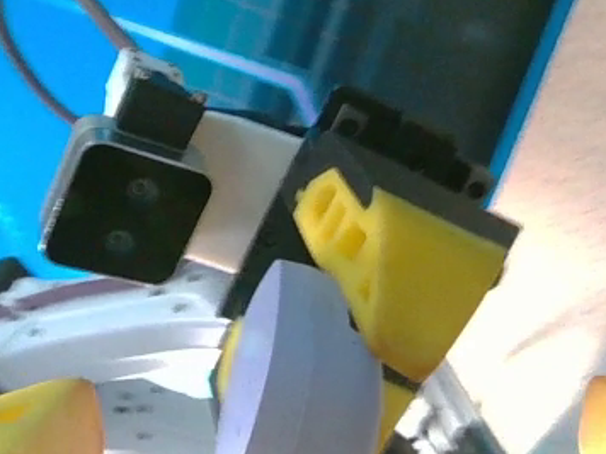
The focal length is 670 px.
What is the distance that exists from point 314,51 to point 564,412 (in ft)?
1.496

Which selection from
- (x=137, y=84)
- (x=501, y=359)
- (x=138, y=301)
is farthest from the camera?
(x=501, y=359)

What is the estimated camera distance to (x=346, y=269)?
14.9cm

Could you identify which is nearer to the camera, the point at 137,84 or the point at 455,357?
the point at 137,84

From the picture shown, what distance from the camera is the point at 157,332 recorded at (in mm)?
353

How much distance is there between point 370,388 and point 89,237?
104mm

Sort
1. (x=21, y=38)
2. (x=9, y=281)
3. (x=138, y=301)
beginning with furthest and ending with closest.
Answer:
1. (x=21, y=38)
2. (x=9, y=281)
3. (x=138, y=301)

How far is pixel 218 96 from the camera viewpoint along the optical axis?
756 mm

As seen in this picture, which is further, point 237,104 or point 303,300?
point 237,104

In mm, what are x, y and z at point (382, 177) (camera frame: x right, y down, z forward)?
(19, -12, 159)

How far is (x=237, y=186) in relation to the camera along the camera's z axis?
21.7 cm

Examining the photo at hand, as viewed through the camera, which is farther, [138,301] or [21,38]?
[21,38]

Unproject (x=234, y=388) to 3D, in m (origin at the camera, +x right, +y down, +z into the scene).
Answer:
(-0.014, 0.033, 0.141)

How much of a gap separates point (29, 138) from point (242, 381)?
696mm

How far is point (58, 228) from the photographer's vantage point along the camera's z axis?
0.626 ft

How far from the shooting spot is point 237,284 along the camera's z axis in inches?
8.71

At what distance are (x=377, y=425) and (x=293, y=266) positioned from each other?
0.123 feet

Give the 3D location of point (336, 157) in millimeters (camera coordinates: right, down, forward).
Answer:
(9, -18, 170)

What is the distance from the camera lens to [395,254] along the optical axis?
0.137 metres

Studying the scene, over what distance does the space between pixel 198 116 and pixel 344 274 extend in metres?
0.079

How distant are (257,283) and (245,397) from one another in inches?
3.43

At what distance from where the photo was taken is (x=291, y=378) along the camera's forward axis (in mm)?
122

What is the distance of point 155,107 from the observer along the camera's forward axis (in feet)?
0.641
